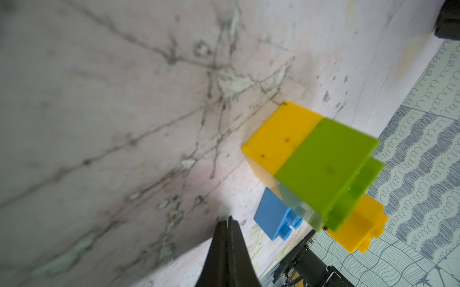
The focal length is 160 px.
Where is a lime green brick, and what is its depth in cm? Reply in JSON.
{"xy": [329, 170], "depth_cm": 5.4}
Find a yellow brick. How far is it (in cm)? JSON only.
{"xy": [272, 145], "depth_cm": 6.8}
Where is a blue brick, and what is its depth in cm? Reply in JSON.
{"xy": [275, 217], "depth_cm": 11.0}
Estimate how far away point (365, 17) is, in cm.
9.1
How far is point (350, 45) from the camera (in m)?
0.10
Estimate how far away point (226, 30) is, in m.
0.04
